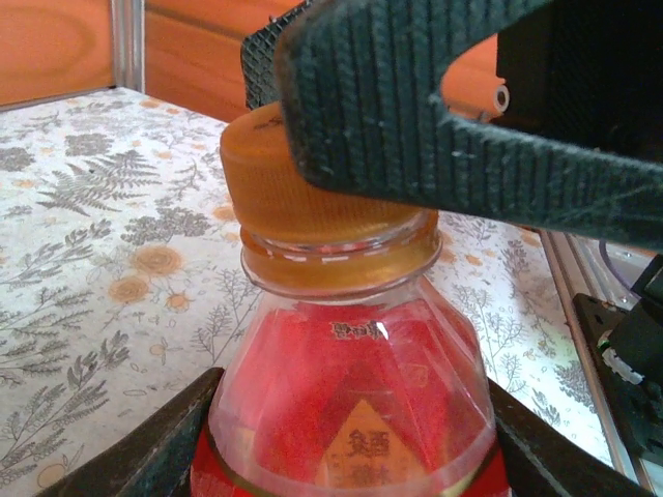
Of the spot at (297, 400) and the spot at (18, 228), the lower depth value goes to the spot at (297, 400).
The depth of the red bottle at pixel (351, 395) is 6.0 cm.
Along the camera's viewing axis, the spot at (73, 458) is 20.7 cm out.
